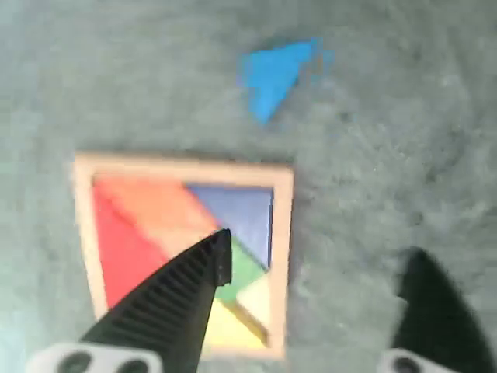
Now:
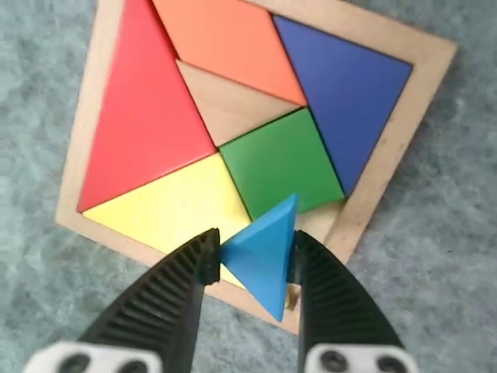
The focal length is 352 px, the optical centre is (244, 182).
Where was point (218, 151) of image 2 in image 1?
hidden
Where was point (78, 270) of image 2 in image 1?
hidden
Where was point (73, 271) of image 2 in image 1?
hidden
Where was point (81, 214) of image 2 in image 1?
hidden
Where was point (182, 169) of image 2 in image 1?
hidden
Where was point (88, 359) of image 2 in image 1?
on the gripper
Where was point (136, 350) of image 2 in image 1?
on the gripper
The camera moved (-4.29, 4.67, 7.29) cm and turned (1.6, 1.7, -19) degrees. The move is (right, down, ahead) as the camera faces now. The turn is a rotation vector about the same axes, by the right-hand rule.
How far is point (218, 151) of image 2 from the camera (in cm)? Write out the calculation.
Match in image 1: hidden, so can't triangulate
Depth: about 14.2 cm
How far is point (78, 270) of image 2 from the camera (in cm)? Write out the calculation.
Match in image 1: hidden, so can't triangulate
Depth: about 18.4 cm
